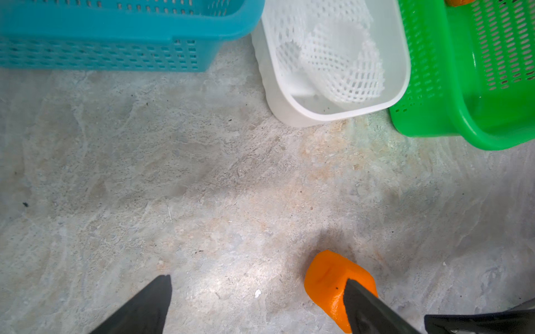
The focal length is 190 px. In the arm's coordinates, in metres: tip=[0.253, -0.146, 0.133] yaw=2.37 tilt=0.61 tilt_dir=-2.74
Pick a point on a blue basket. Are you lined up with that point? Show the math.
Blue basket: pixel (127, 35)
Going straight down, the gripper lands at: (232, 232)
Error right in the image: about -0.073 m
Error up in the image: about 0.125 m
Image right, in the arm's axes = (cos(yaw), sin(yaw)) = (cos(2.37), sin(2.37)) = (-0.717, 0.697)
Image up, in the arm's axes = (-sin(yaw), cos(yaw)) = (-0.697, -0.717)
Move = error right * image right + error up * image up = -0.073 * (-0.717, 0.697) + 0.125 * (-0.697, -0.717) = (-0.035, -0.141) m
New position = tip + move = (0.253, -0.146) + (-0.035, -0.141) = (0.218, -0.287) m
Distance to move = sqrt((-0.035)^2 + (-0.141)^2) = 0.145 m
Lined up (within 0.02 m)? 0.145 >= 0.02, so no
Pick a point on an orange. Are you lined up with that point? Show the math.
Orange: pixel (329, 272)
Going straight down, the gripper lands at: (232, 232)
Error right in the image: about 0.101 m
Error up in the image: about -0.037 m
Image right, in the arm's axes = (cos(yaw), sin(yaw)) = (cos(2.37), sin(2.37)) = (-0.717, 0.697)
Image up, in the arm's axes = (-sin(yaw), cos(yaw)) = (-0.697, -0.717)
Move = error right * image right + error up * image up = 0.101 * (-0.717, 0.697) + (-0.037) * (-0.697, -0.717) = (-0.047, 0.097) m
New position = tip + move = (0.253, -0.146) + (-0.047, 0.097) = (0.206, -0.049) m
Distance to move = sqrt((-0.047)^2 + 0.097^2) = 0.108 m
Lined up (within 0.02 m)? 0.108 >= 0.02, so no
